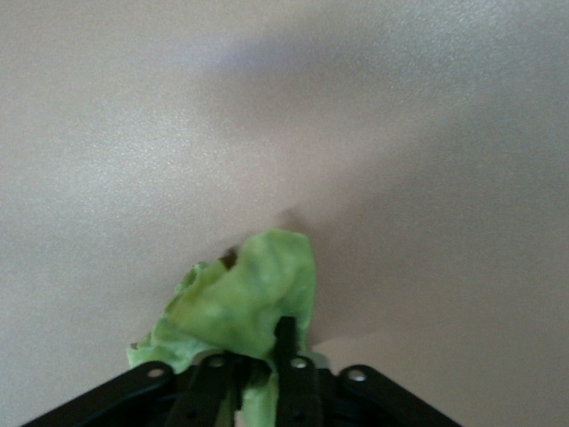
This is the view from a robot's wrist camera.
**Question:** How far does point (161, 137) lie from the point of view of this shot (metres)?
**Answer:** Somewhere near 0.135 metres.

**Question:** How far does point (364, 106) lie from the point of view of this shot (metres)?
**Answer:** Somewhere near 0.133 metres.

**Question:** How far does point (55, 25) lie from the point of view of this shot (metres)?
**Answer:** Somewhere near 0.124 metres.

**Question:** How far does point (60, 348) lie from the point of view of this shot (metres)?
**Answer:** Somewhere near 0.161 metres.

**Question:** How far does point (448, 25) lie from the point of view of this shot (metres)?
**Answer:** Somewhere near 0.125 metres.

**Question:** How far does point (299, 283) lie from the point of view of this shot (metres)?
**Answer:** Somewhere near 0.131 metres.

